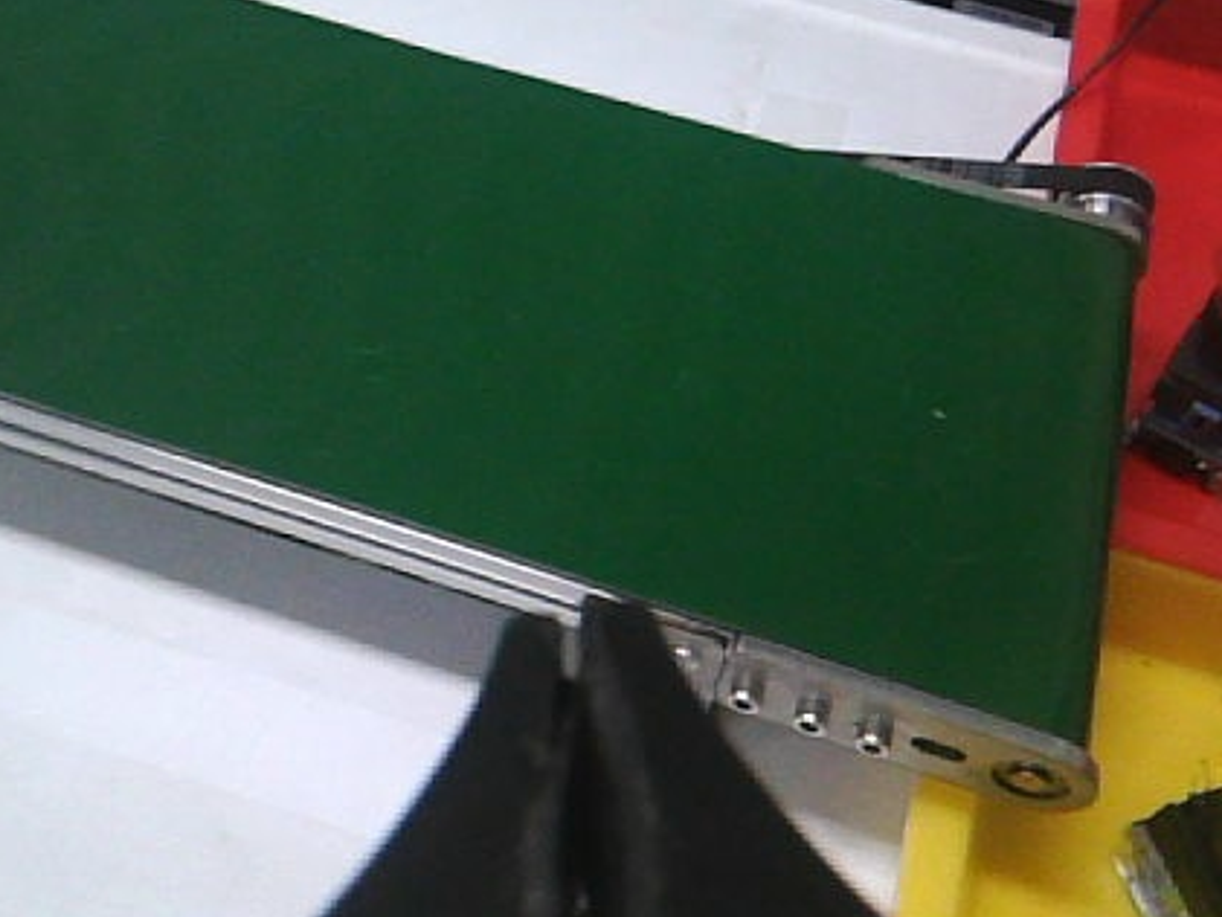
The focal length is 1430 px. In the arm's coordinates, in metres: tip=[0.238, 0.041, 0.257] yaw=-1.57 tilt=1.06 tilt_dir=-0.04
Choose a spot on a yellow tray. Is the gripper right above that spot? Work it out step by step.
Yellow tray: at (1011, 895)
Spot straight below the gripper: below the image
Gap right in the image ~ 0.116 m
Gap up in the image ~ 0.070 m
Image right, in the arm's axes = (cos(yaw), sin(yaw)) = (cos(-1.57), sin(-1.57)) = (0.001, -1.000)
Image up, in the arm's axes = (-sin(yaw), cos(yaw)) = (1.000, 0.001)
Move = gap right * image right + gap up * image up = 0.116 * (0.001, -1.000) + 0.070 * (1.000, 0.001) = (0.070, -0.116) m
Target = tip + move = (0.238, 0.041) + (0.070, -0.116) = (0.308, -0.075) m
Length of the move = sqrt(0.070**2 + (-0.116)**2) = 0.135 m
Lined up (within 0.02 m)? 0.135 >= 0.02, so no
